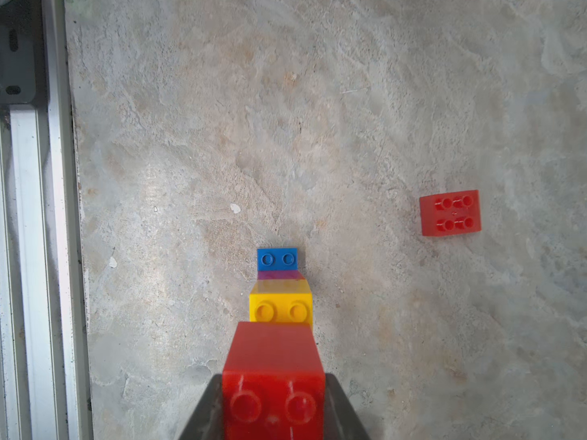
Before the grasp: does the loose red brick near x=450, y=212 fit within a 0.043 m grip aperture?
yes
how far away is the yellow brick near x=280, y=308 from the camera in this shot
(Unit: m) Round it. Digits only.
0.13
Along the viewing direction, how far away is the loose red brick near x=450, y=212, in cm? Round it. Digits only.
22
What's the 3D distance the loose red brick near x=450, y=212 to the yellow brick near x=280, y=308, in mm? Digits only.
176
